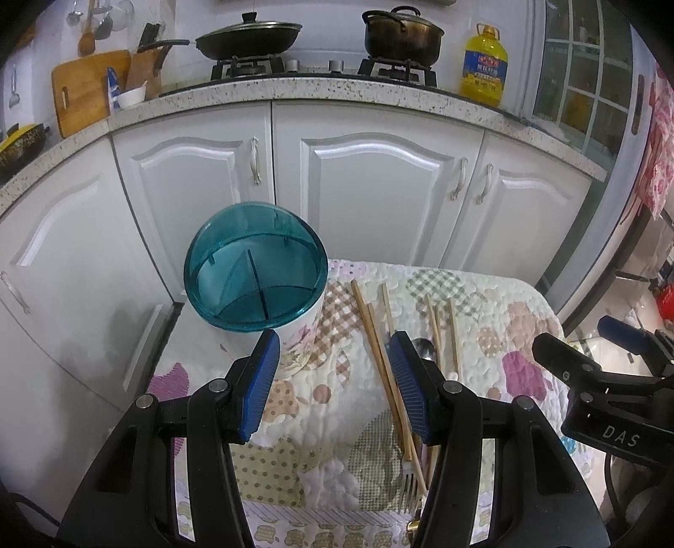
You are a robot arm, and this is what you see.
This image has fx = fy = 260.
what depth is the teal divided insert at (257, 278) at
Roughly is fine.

25 centimeters.

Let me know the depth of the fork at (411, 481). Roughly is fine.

18 centimeters.

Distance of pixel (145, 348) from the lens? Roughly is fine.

66 centimeters.

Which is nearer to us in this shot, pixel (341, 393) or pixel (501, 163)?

Pixel (341, 393).

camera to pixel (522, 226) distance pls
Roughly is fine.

58 centimeters.

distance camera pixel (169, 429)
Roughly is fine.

6 centimeters.

